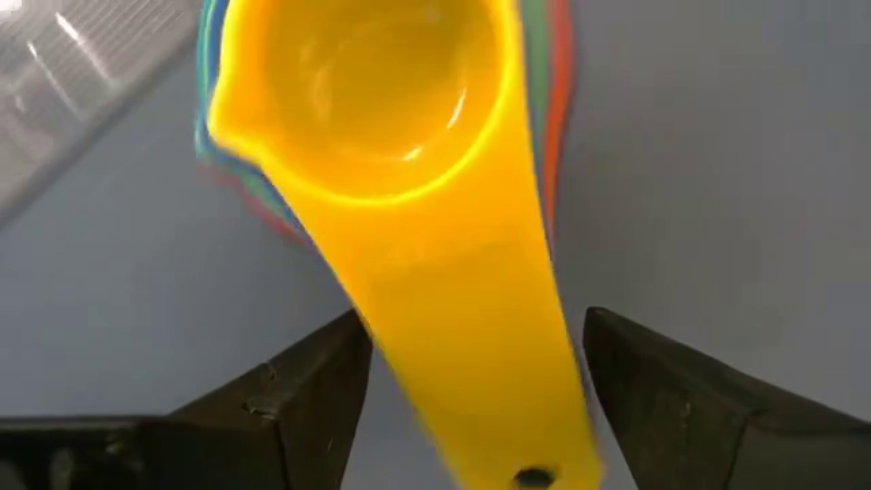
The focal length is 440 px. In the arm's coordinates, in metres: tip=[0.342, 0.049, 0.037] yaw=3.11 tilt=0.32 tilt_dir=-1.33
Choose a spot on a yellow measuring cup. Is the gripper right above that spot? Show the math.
Yellow measuring cup: at (373, 151)
Going straight down, the gripper lands at: (480, 326)
Offset right in the picture ≈ -0.019 m
Offset up in the picture ≈ 0.037 m
Picture right, in the arm's axes = (cos(yaw), sin(yaw)) = (cos(3.11), sin(3.11)) = (-1.000, 0.032)
Picture up, in the arm's axes = (-sin(yaw), cos(yaw)) = (-0.032, -1.000)
Move = offset right * picture right + offset up * picture up = -0.019 * (-1.000, 0.032) + 0.037 * (-0.032, -1.000) = (0.018, -0.038) m
New position = tip + move = (0.342, 0.049) + (0.018, -0.038) = (0.360, 0.011) m
Length of the move = sqrt(0.018^2 + (-0.038)^2) = 0.042 m
Lined up (within 0.02 m)? 0.042 >= 0.02, so no
